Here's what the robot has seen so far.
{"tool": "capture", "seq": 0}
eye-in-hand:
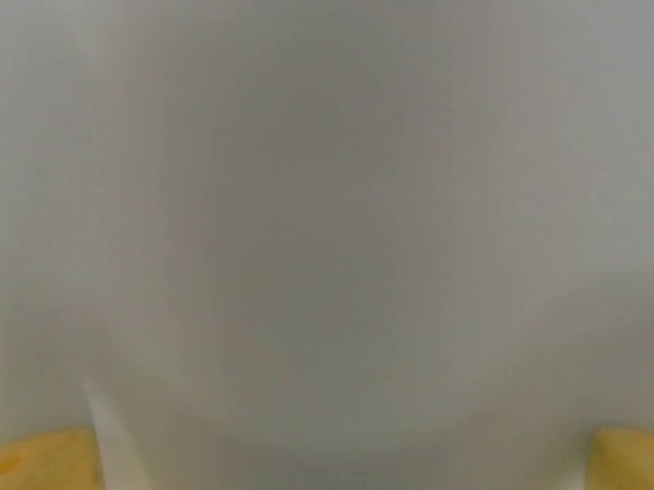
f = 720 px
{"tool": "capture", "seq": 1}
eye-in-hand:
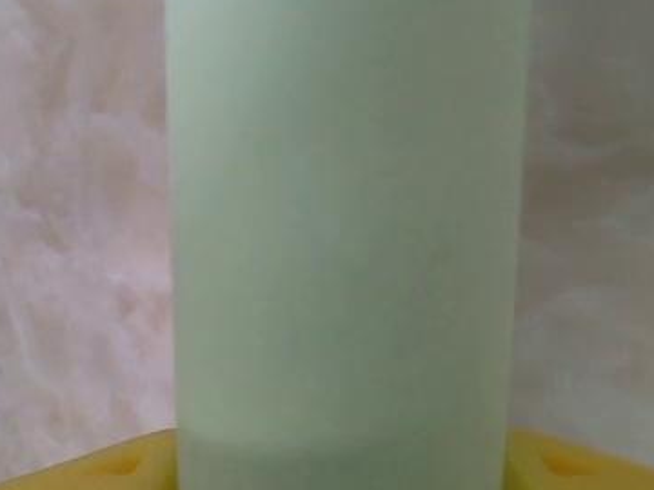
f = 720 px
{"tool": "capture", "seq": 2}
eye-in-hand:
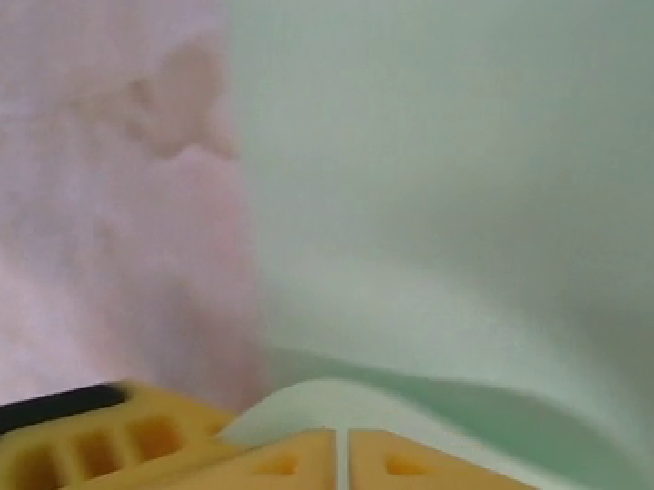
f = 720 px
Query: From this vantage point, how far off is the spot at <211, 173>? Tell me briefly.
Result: Approximately 6 inches.
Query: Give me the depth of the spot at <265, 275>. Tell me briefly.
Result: 6 inches.
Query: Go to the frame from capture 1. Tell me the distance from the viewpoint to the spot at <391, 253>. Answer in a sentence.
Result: Its depth is about 3 inches.
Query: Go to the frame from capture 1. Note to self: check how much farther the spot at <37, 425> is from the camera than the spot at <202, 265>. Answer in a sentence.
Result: The spot at <37, 425> is 12 inches farther back.
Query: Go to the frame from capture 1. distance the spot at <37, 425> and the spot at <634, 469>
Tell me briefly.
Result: Straight line: 14 inches.
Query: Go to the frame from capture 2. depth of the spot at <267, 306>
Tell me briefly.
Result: Somewhere near 6 inches.
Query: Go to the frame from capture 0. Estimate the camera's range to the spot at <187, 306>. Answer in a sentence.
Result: It's 3 inches away.
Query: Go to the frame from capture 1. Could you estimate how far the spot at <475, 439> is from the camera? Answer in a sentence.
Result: The camera is 3 inches from the spot at <475, 439>.
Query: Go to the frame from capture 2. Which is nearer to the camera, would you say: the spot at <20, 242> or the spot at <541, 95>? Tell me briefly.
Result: The spot at <541, 95>.
